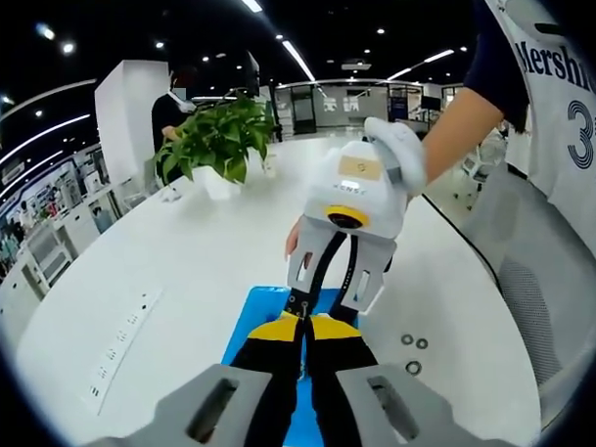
Give me the range from the camera to the potted plant at 216,135.
478 millimeters
Is the spot at pixel 358,71 nearer to the point the photo was taken from than the spot at pixel 406,231? (yes/no)
no
For this image, determine the depth of the spot at pixel 337,234.
172 millimeters
Give the 3D distance separating the spot at pixel 406,231 and the potted plant at 216,135.
508 millimeters
Judging from the image, how far is the spot at pixel 146,206 from the spot at pixel 358,71?
6310 millimeters
Between the spot at pixel 335,333 and the spot at pixel 421,325, what's closest to the camera?
the spot at pixel 335,333
Answer this for the image: the spot at pixel 146,206 closer to the camera than the spot at pixel 154,258? (yes/no)
no
